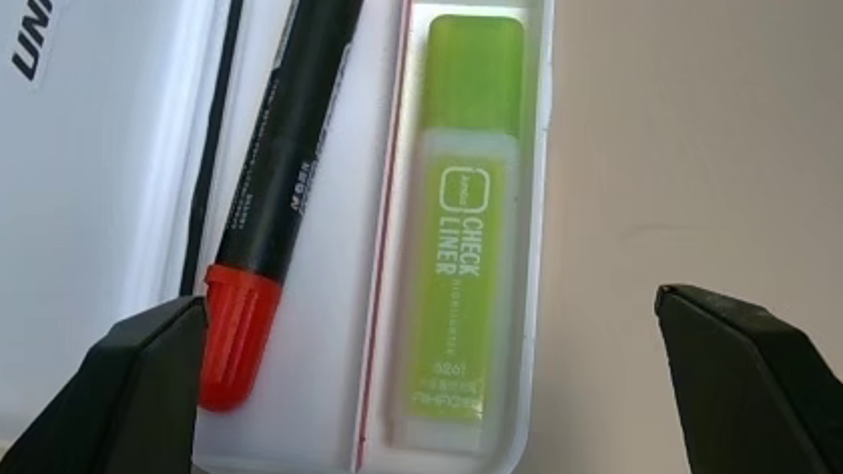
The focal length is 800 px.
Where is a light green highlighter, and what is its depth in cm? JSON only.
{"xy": [448, 396], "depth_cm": 18.6}
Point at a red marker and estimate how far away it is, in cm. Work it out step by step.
Pixel: (247, 272)
Opposite edges: (243, 170), (308, 189)
Size in pixels = sqrt((308 - 243)^2 + (189 - 170)^2) = 68 px
Physical size: about 1.6 cm
Depth = focal length * physical size / size in pixels = 800 * 1.6 / 68 = 18.8 cm
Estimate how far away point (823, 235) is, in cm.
19.7
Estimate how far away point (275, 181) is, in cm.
19.0
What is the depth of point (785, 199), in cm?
20.1
